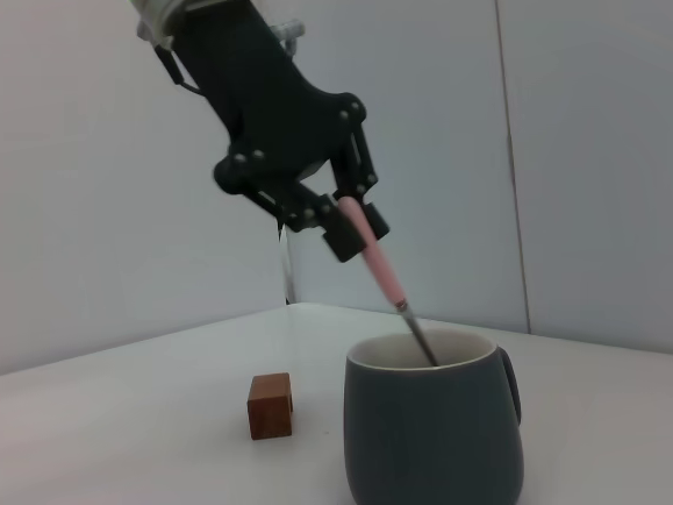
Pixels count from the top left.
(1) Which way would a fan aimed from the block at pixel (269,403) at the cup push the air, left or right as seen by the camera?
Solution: right
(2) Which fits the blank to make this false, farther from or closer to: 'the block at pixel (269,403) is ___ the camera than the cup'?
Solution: closer to
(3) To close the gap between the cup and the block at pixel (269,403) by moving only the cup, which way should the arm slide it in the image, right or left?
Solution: left
